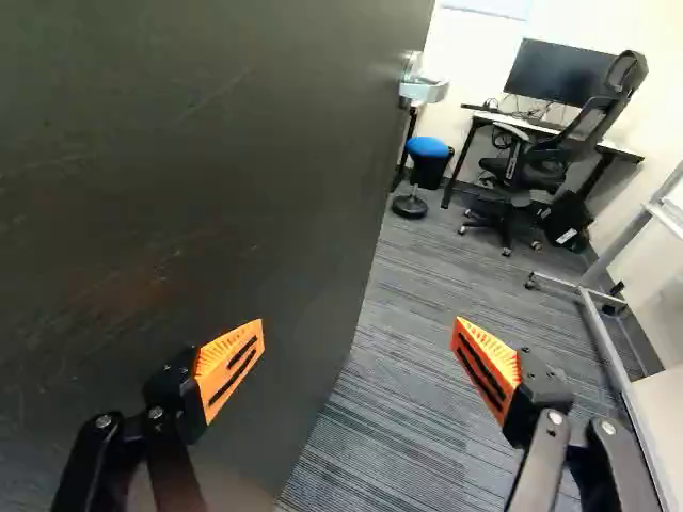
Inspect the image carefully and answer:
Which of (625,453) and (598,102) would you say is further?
(598,102)

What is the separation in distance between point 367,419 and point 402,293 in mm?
703

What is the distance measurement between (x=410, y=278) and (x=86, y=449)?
5.034ft

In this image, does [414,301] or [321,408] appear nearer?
[321,408]

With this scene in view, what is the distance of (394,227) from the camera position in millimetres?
1994

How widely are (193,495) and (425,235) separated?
2035 millimetres

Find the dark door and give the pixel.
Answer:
[213, 159]

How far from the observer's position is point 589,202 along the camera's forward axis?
2.18 m

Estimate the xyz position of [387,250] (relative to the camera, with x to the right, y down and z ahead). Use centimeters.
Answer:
(25.7, -12.1, 175.6)

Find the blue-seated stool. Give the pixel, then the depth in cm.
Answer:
[430,148], 181.4 cm

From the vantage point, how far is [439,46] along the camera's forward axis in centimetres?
218.0

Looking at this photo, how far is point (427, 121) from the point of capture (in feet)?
8.28

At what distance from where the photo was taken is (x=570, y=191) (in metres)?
2.29

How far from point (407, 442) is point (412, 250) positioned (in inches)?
47.33

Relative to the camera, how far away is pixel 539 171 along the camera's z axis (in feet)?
5.36

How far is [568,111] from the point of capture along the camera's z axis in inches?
81.46

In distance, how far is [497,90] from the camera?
7.174ft

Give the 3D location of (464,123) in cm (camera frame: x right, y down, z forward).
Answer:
(109.2, -138.4, 241.7)

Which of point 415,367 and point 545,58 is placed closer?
point 415,367
